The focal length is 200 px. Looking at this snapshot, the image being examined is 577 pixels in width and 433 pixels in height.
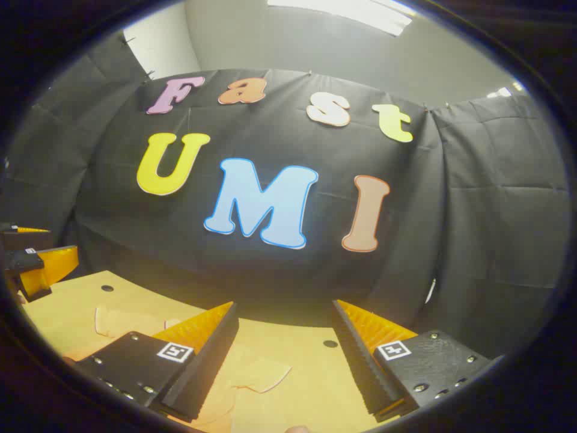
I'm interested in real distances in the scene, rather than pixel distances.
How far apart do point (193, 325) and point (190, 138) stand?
0.761m

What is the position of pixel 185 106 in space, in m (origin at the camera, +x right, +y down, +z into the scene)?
(-0.472, -0.584, 0.653)

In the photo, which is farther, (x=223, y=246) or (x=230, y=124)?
(x=230, y=124)

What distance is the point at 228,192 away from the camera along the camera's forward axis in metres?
0.617

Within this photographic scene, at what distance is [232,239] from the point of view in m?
0.611

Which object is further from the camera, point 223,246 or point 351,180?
point 351,180

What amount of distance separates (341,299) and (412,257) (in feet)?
1.134

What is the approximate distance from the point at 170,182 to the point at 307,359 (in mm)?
819

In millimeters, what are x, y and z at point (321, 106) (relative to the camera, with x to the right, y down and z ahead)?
(146, -537, 692)

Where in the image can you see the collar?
[115, 322]

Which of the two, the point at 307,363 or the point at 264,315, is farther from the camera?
the point at 264,315

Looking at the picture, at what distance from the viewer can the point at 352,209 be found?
25.80 inches

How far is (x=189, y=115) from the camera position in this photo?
2.137 ft

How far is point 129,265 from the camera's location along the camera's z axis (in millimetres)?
551

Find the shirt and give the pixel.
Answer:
(223, 400)

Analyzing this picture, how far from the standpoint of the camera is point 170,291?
0.582 m

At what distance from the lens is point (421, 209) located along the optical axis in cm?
66.0

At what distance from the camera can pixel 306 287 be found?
0.642 meters

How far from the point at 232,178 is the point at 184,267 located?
1.296 feet
